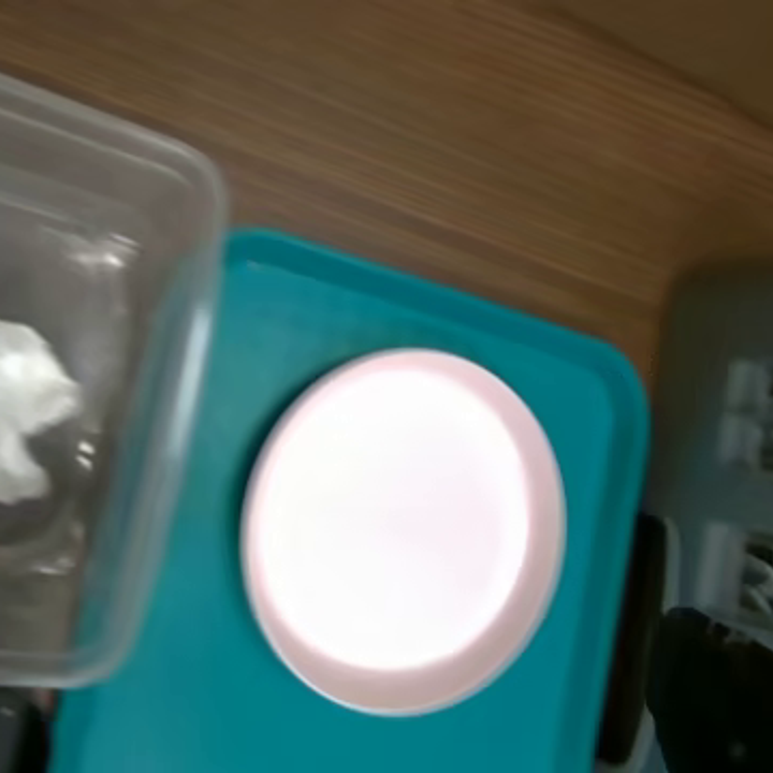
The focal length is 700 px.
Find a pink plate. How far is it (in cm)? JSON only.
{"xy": [404, 503], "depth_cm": 38.3}
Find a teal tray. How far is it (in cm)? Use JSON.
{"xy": [202, 709], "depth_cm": 33.9}
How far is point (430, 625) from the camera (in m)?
0.387
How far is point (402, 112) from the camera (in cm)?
39.4
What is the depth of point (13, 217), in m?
0.311
